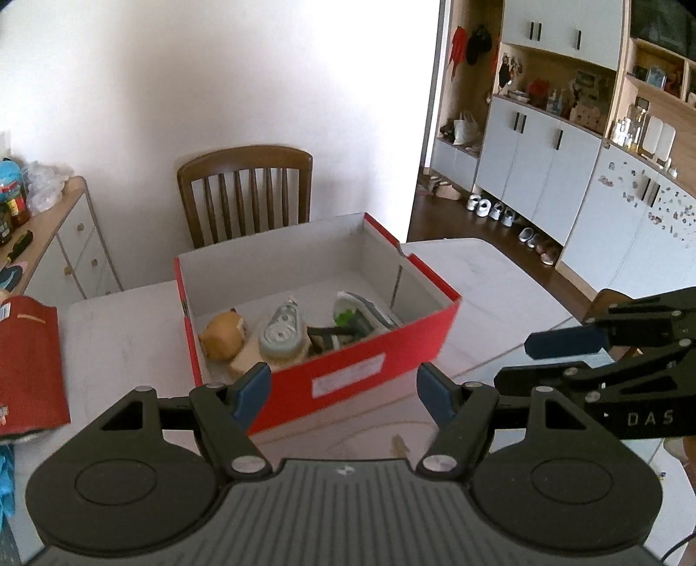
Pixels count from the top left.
Operator: Next, the distance between the tan plush toy seen at (x=224, y=335) and the grey correction-tape dispenser seen at (x=281, y=333). No need to be exact.
Robot: 7 centimeters.
Operator: How far is the dark packet seen at (x=326, y=338) from the wooden chair seen at (x=248, y=160)? No need to be exact.
Robot: 83 centimeters.
Operator: Which is at a greater distance from the camera, the red cardboard box seen at (x=361, y=375) or the grey-green pouch seen at (x=361, y=316)?
Robot: The grey-green pouch.
Operator: From the camera, how far is the wooden chair seen at (x=248, y=160)? No need to be exact.
Robot: 97 centimeters.
Operator: Is the separation between point (x=92, y=229) and the camera under 200 centimeters?
Robot: Yes.
Operator: Determine whether the grey correction-tape dispenser seen at (x=281, y=333) or point (x=390, y=52) is closer to the camera.
Robot: The grey correction-tape dispenser seen at (x=281, y=333).
Operator: Depth reading at the tan plush toy seen at (x=224, y=335)? No need to be exact.
Robot: 35 centimeters.
Operator: Is the distance from the camera to point (x=193, y=274) smaller than the distance from the camera to point (x=293, y=454)?
Robot: No.
